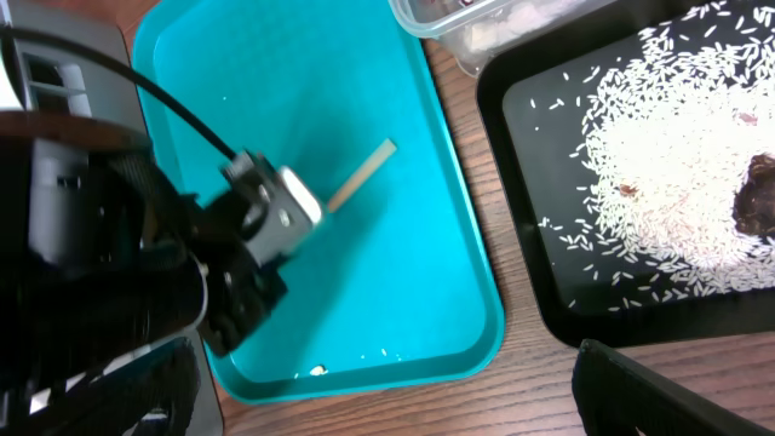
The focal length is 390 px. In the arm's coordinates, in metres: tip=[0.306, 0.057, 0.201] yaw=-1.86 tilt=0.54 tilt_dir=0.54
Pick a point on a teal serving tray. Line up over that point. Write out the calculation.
Teal serving tray: at (299, 73)
Going straight down, the gripper lands at: (500, 245)
Error right in the picture ≈ -0.175 m
Error up in the picture ≈ 0.141 m
Picture right, in the arm's axes = (cos(yaw), sin(yaw)) = (cos(-1.86), sin(-1.86)) = (-0.285, -0.958)
Picture up, in the arm's axes = (-sin(yaw), cos(yaw)) = (0.958, -0.285)
Move = error right × picture right + error up × picture up = -0.175 × (-0.285, -0.958) + 0.141 × (0.958, -0.285) = (0.185, 0.127) m
New position = tip + move = (0.306, 0.057) + (0.185, 0.127) = (0.491, 0.184) m
Length of the move = √(0.185² + 0.127²) = 0.224 m
Lined up before moving (within 0.02 m)? 0.224 ≥ 0.02, so no
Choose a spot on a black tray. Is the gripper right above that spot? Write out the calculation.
Black tray: at (733, 314)
Going straight down, the gripper lands at: (500, 245)
Error right in the picture ≈ 0.132 m
Error up in the picture ≈ -0.030 m
Picture right, in the arm's axes = (cos(yaw), sin(yaw)) = (cos(-1.86), sin(-1.86)) = (-0.285, -0.958)
Picture up, in the arm's axes = (-sin(yaw), cos(yaw)) = (0.958, -0.285)
Move = error right × picture right + error up × picture up = 0.132 × (-0.285, -0.958) + (-0.030) × (0.958, -0.285) = (-0.066, -0.118) m
New position = tip + move = (0.306, 0.057) + (-0.066, -0.118) = (0.240, -0.061) m
Length of the move = √((-0.066)² + (-0.118)²) = 0.135 m
Lined up (within 0.02 m)? 0.135 ≥ 0.02, so no
